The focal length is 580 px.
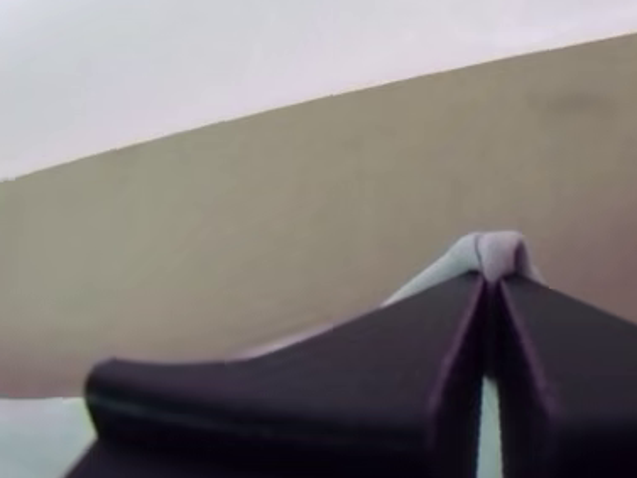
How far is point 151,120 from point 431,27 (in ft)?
0.722

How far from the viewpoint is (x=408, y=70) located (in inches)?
12.60

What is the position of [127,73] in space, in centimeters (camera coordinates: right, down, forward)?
(-13.7, -10.6, 37.8)

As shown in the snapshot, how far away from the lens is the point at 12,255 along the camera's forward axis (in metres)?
0.416

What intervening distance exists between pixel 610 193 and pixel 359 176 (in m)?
0.115

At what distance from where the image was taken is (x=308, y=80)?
34.5 centimetres

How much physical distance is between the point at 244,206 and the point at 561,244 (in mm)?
163

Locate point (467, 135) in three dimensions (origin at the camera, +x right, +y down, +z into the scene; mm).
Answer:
(65, -45, 247)

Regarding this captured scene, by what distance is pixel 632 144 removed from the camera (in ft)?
0.659

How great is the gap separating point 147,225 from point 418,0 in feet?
0.656

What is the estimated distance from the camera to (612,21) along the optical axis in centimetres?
25.4

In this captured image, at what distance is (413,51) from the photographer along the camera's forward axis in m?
0.310

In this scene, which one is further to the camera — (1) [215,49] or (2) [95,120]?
(2) [95,120]

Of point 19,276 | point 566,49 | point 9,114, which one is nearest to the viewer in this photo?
point 566,49

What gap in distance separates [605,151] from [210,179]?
211 mm

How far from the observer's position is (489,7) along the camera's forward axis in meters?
0.275

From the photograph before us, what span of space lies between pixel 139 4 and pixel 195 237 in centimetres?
14.7

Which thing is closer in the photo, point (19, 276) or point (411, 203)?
point (411, 203)

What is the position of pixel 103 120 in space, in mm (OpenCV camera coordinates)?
(-171, -82, 424)

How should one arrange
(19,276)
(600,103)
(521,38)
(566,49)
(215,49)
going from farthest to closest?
(19,276), (215,49), (521,38), (566,49), (600,103)

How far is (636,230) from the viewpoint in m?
0.184

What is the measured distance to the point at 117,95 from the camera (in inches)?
15.67

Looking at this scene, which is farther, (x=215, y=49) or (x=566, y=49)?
(x=215, y=49)
